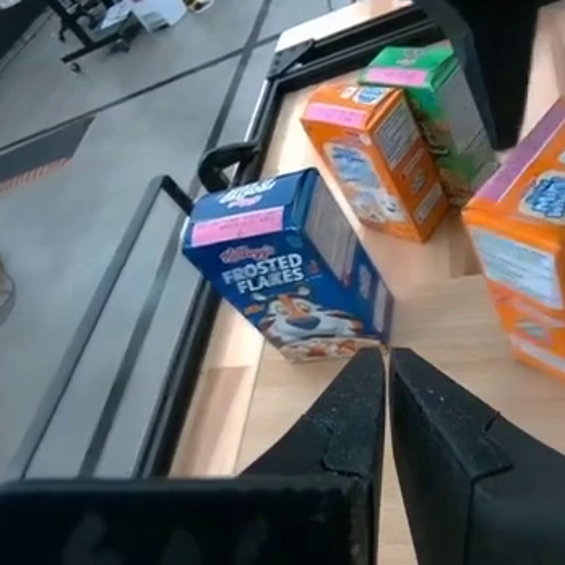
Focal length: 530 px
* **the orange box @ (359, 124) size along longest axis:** 135 millimeters
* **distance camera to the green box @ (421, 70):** 350 millimeters
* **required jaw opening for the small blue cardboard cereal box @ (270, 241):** 80 millimeters
